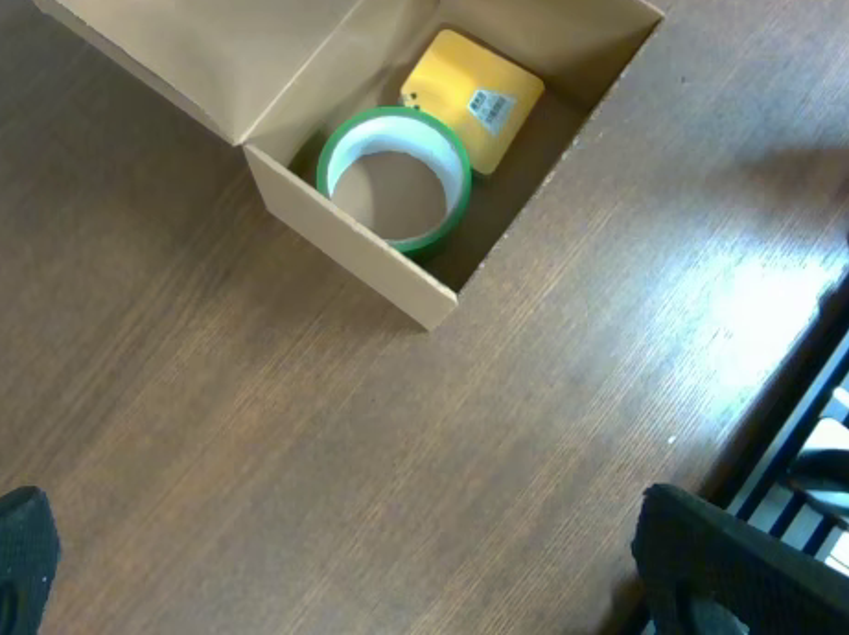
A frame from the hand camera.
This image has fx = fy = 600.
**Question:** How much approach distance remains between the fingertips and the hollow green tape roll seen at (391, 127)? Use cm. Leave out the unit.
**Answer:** 29.7

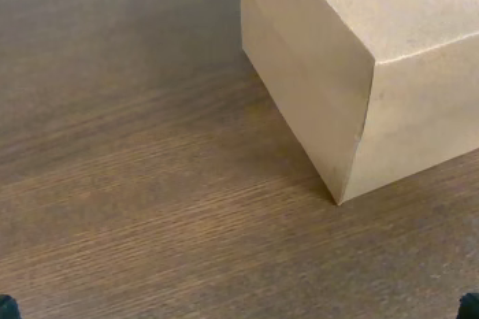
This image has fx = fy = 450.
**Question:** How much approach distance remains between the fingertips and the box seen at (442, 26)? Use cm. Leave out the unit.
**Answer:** 9.0

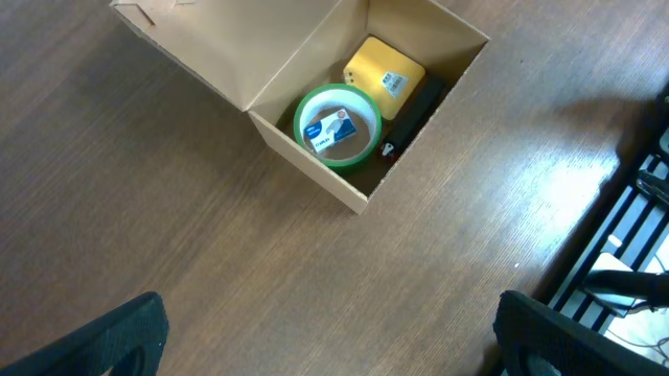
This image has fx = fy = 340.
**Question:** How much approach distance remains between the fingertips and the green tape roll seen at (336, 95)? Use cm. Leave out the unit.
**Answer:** 30.1

